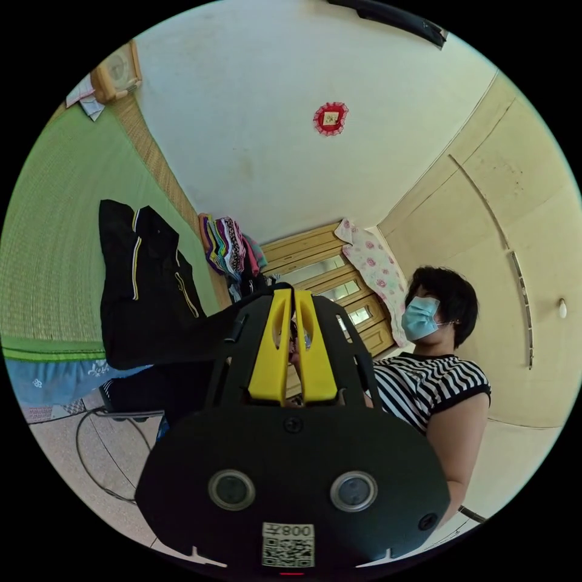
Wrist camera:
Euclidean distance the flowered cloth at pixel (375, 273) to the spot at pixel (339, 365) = 7.6 feet.
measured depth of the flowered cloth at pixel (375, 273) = 6.9 feet.
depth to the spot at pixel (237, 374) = 0.2 feet.
